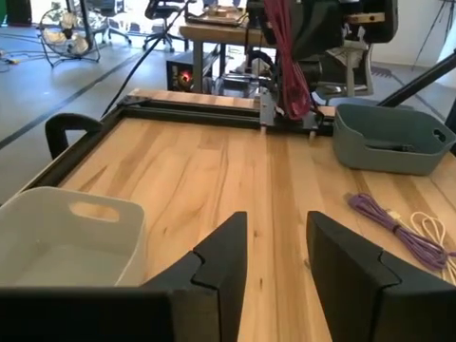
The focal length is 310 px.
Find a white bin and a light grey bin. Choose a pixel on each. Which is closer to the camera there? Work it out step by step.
White bin: at (36, 246), depth: about 34.0 cm
Light grey bin: at (374, 129), depth: about 64.9 cm
Comparison: 34.0 < 64.9
Closer: white bin
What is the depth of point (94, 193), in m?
0.456
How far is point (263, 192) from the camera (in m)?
0.493
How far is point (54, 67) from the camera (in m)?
3.765
